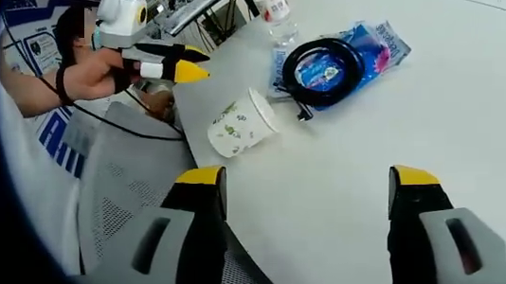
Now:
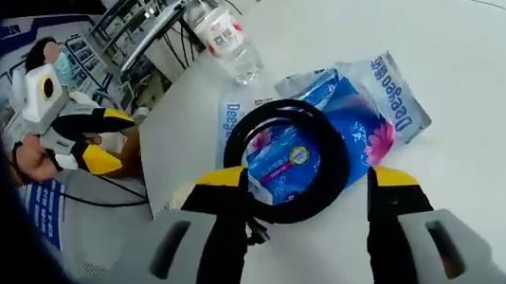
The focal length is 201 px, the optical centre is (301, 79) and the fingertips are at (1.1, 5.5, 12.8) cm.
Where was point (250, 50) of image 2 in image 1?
[290, 22]
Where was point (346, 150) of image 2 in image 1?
[363, 62]
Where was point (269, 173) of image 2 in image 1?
[311, 83]
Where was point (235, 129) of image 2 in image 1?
[290, 54]
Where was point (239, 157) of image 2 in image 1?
[293, 70]
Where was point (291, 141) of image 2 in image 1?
[325, 64]
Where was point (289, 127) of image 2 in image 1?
[326, 54]
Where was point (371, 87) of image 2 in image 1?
[376, 37]
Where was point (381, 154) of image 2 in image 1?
[382, 67]
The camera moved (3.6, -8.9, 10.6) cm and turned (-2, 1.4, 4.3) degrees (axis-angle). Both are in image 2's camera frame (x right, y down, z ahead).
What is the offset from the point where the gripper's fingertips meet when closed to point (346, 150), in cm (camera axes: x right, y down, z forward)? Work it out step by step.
Match in image 1: (363, 62)
Lens distortion: small
With the camera's turn undone = (363, 62) rotated by (2, -1.4, -4.3) degrees = (356, 51)
Disparity in y = 51 - 150 = -99 px
Pixels from centre = 51 - 79 = -28 px
Depth = (focal length * move down - pixels from centre * move ahead) / disparity = (201 * (-8.9) - (-28) * 10.6) / (-99) = (-1788.9 - (-296.8)) / (-99) = -1492.1 / (-99) = 15.1 cm
Right of the camera ~ 3.7 cm
Down from the camera ~ 5.7 cm
Offset = (right, down, depth) - fingertips = (3.7, 5.7, 15.1) - (1.1, 5.5, 12.8) = (2.6, 0.2, 2.3) cm
Would closing now pinch that exact spot? no
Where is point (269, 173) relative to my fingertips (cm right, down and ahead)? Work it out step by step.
Match in image 1: (311, 83)
Lens distortion: too large to triangulate
Estimated depth ~ 16.1 cm
Right of the camera ~ -2.8 cm
Down from the camera ~ 8.3 cm
Offset = (right, down, depth) - fingertips = (-2.8, 8.3, 16.1) - (1.1, 5.5, 12.8) = (-3.9, 2.8, 3.3) cm
Would closing now pinch that exact spot? no
